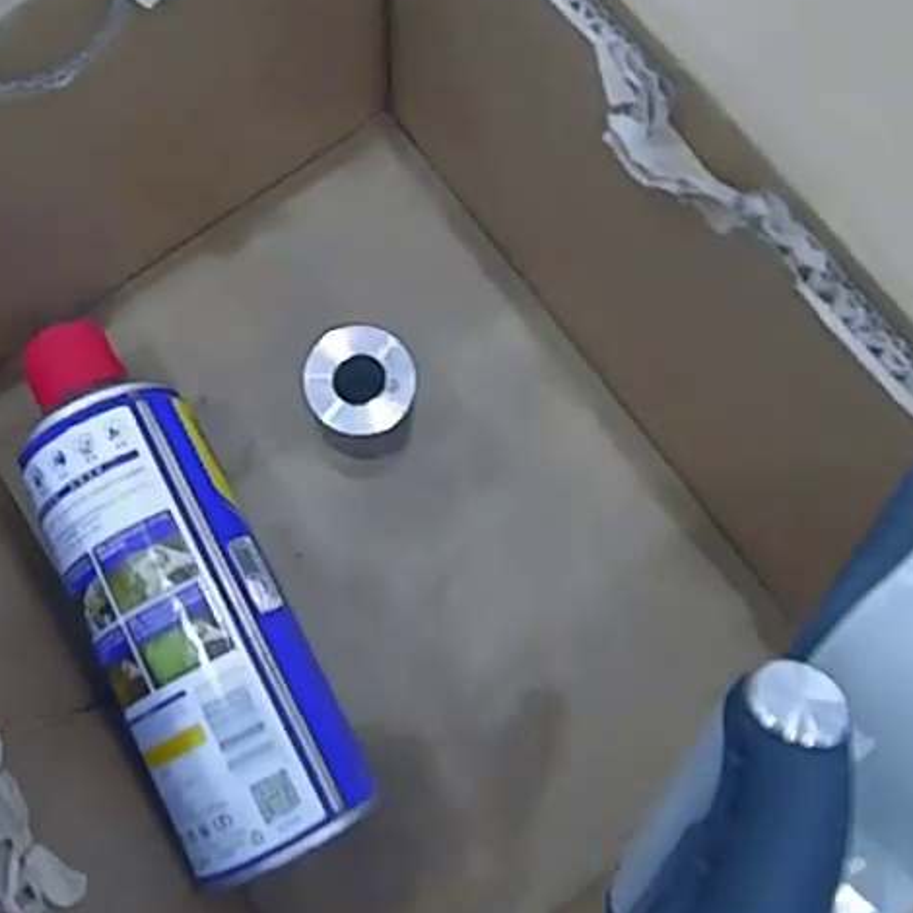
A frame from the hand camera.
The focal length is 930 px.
If the cardboard box at pixel column 781, row 70 swapped spots with whatever lies at the centre of the frame, would the cardboard box at pixel column 781, row 70 head right or left?
Options: right | left
Answer: left
If this photo were printed on thin paper and viewed from the printed side, on which side would the spray can at pixel column 228, row 704 be: right or left?
Options: right | left
Answer: left
If x were measured leftward from the right edge, which of the cardboard box at pixel column 781, row 70 and the image centre would have the higher x, the centre or the object?
Options: the centre | the object
Answer: the centre
